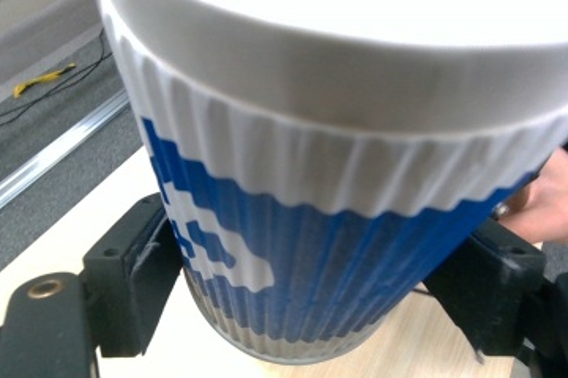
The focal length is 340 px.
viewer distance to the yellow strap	148.4 centimetres
